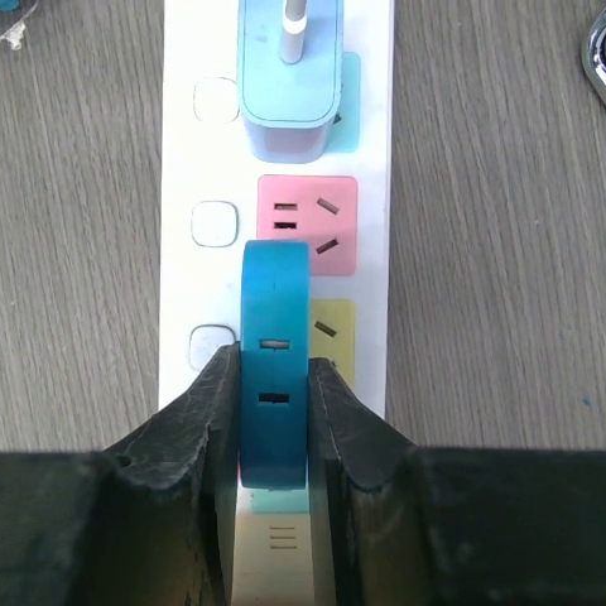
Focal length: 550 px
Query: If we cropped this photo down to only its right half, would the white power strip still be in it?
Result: no
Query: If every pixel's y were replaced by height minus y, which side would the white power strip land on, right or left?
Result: left
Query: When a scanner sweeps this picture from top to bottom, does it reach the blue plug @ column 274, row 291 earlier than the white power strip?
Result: no
